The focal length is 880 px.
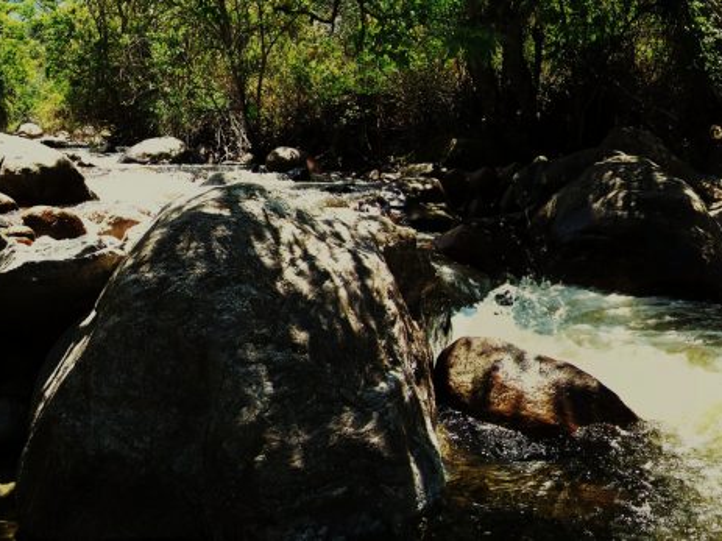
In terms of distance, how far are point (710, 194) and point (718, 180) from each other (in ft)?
2.98

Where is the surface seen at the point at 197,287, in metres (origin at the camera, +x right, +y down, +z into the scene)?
(-0.77, 0.08, 4.30)

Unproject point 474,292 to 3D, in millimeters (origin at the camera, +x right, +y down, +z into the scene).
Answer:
(1090, 209, 8356)

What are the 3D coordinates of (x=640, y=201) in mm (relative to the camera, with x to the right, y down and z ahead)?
(2791, -687, 8602)

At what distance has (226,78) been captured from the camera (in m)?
17.1

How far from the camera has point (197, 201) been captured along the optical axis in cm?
489

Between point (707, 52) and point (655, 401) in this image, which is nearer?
point (655, 401)

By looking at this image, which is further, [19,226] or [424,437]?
[19,226]

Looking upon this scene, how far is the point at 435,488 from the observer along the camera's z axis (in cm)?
425

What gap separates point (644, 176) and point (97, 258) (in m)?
5.66

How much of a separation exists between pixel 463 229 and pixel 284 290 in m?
5.01

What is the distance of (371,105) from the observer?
1501 centimetres

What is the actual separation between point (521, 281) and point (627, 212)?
127 centimetres

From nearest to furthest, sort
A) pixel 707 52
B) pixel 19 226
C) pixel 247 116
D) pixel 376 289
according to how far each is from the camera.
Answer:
pixel 376 289, pixel 19 226, pixel 707 52, pixel 247 116

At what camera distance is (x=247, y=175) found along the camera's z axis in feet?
43.3

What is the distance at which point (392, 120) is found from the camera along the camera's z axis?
584 inches

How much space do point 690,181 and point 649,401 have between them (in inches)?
234

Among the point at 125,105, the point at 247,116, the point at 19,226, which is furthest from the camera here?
the point at 125,105

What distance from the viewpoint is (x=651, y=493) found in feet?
14.4

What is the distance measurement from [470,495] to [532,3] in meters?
8.78

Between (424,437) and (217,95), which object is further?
(217,95)

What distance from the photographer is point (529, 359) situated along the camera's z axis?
5.41 m

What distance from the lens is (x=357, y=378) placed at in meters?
4.26
